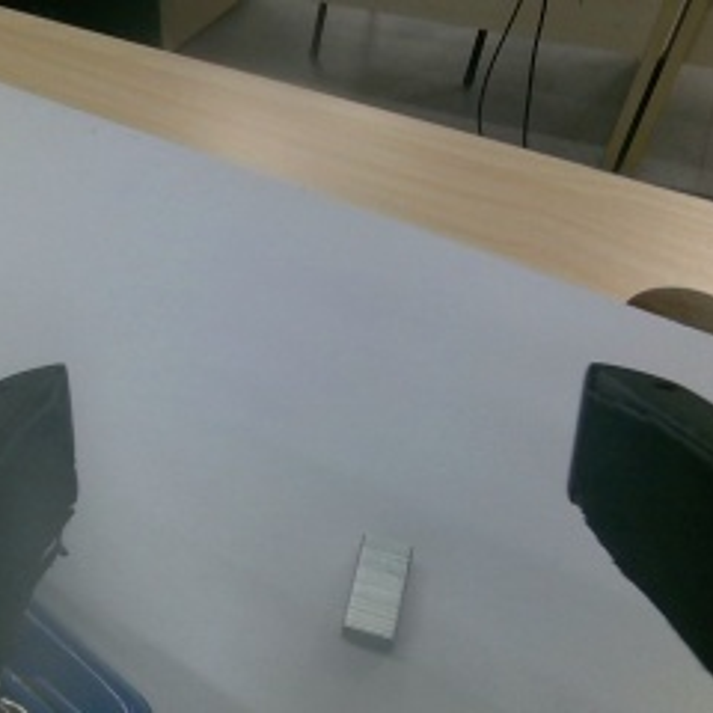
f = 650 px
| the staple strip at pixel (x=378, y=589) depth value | 0.16 metres |
